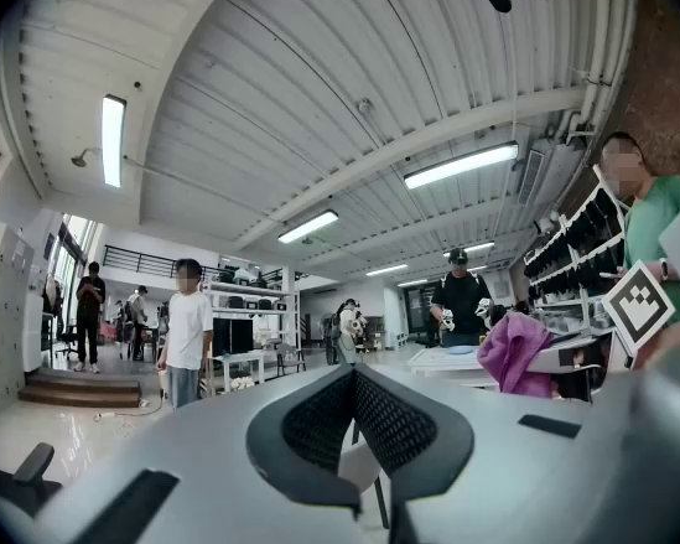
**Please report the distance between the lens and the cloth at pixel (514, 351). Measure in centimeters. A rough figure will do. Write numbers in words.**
seventeen centimetres

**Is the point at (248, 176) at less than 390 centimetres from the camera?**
yes

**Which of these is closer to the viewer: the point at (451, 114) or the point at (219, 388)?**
the point at (451, 114)

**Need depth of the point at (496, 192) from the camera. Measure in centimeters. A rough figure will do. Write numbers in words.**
two hundred forty-three centimetres

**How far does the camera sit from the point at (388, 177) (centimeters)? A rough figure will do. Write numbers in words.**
two hundred twenty-nine centimetres

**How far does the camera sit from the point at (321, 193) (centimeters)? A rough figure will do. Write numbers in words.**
two hundred thirty centimetres

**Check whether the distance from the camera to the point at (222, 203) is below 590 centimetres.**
yes

